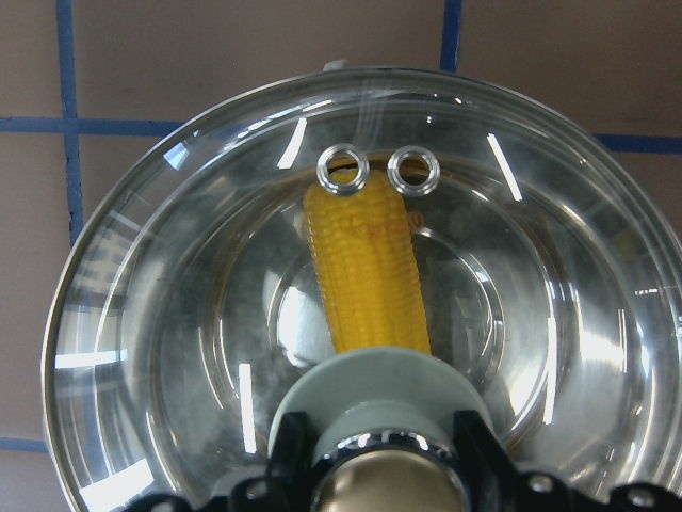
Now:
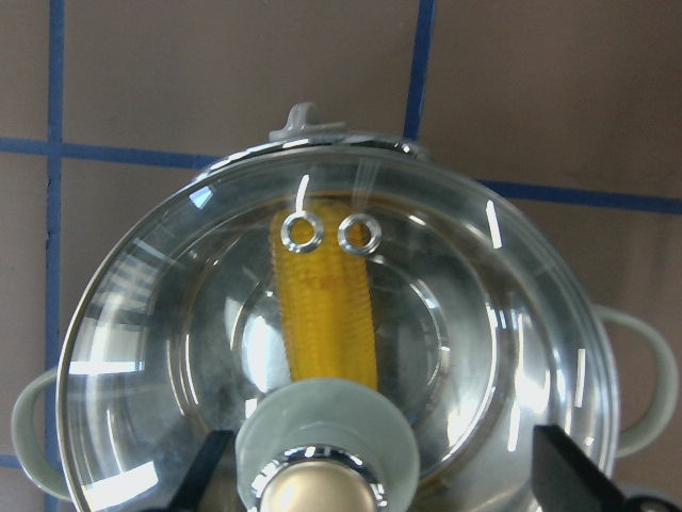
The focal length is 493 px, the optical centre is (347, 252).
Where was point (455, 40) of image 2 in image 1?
out of view
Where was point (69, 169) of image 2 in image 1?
[87, 145]
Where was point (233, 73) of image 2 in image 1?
[252, 30]
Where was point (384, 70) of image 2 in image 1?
[415, 16]
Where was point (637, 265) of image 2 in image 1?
out of view
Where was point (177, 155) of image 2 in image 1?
hidden
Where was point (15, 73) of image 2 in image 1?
[23, 47]
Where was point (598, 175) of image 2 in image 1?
[658, 118]
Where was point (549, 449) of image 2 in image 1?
on the gripper
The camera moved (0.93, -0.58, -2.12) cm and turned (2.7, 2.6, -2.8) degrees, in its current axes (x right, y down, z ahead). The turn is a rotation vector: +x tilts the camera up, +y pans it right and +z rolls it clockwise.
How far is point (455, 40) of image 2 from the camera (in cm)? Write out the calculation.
Match in image 1: out of view, so can't triangulate
Depth ≈ 31.1 cm
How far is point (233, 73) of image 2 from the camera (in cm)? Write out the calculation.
Match in image 1: (252, 30)
Lens distortion: small
Corrected for the turn = (252, 30) rotated by (-2.7, -2.6, 2.8) degrees = (241, 51)
Parallax in y = 51 − 73 = -22 px
Pixels from centre = 51 − 252 = -201 px
Depth = (focal length × move down − pixels from centre × move ahead) / parallax = (493 × (-0.58) − (-201) × (-2.12)) / (-22) = (-285.94 − 426.12) / (-22) = -712.06 / (-22) = 32.4 cm
